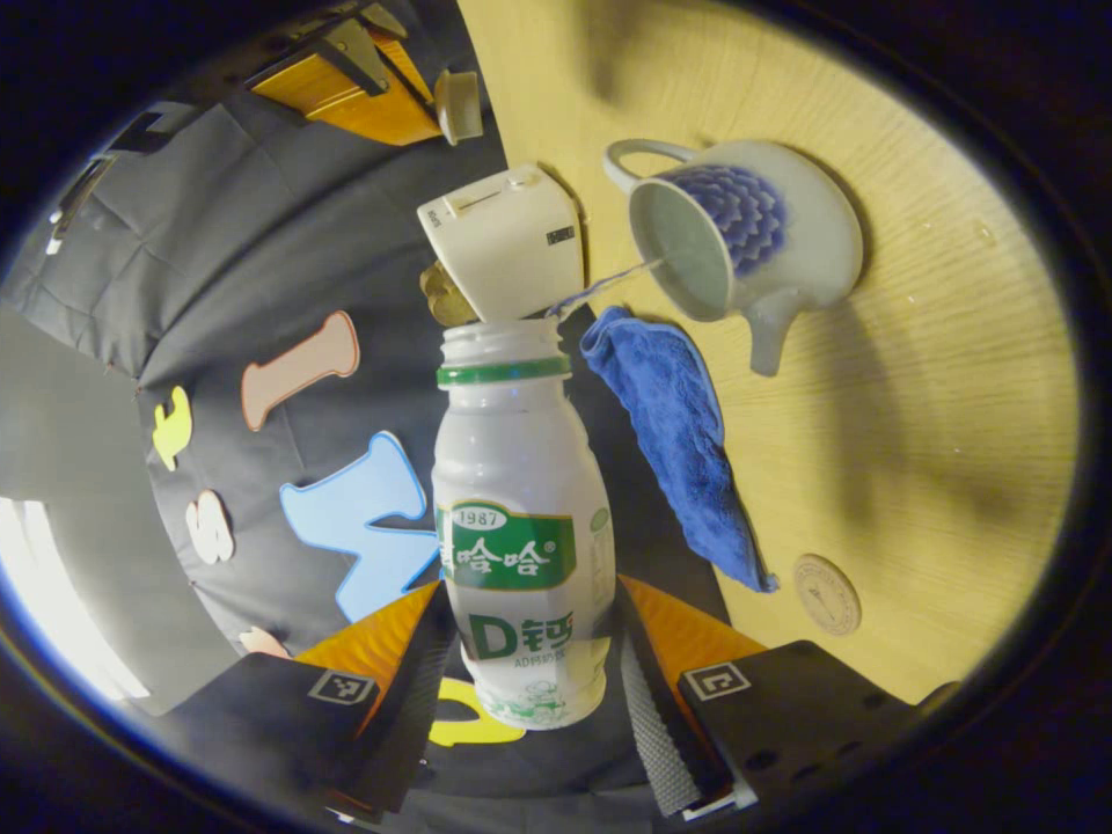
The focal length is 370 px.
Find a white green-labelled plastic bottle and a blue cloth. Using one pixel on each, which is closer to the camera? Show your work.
White green-labelled plastic bottle: at (517, 478), depth ≈ 9.2 cm
Blue cloth: at (641, 355), depth ≈ 37.5 cm
Comparison: 9.2 < 37.5
Closer: white green-labelled plastic bottle
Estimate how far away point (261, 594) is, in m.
0.622
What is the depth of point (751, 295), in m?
0.096
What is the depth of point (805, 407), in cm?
18.0
